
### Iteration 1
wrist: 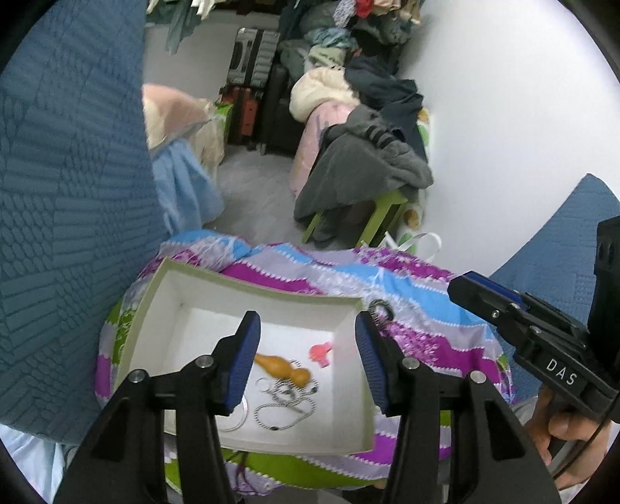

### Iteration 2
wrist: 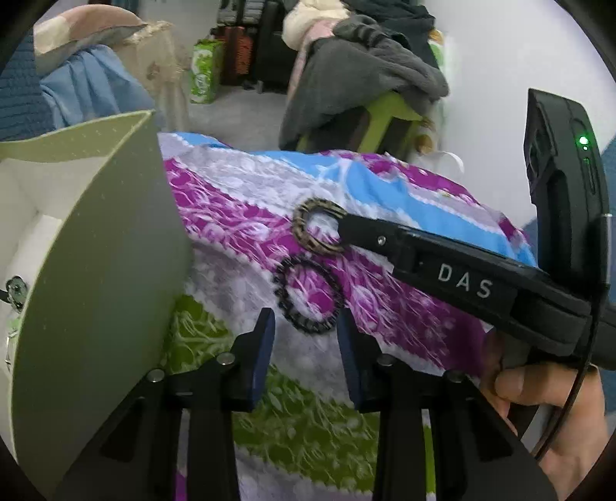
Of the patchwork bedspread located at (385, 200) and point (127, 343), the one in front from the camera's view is point (127, 343).
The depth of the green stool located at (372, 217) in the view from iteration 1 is 0.777 m.
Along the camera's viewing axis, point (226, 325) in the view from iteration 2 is 0.133 m out.
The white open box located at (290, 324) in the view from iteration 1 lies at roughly 0.332 m from the camera.
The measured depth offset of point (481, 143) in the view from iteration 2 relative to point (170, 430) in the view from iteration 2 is 0.383 m.
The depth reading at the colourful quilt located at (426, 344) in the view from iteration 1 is 0.386 m.
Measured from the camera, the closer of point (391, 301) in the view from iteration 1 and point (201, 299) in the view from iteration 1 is point (201, 299) in the view from iteration 1.
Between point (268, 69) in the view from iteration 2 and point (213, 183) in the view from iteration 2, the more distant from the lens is point (268, 69) in the view from iteration 2.
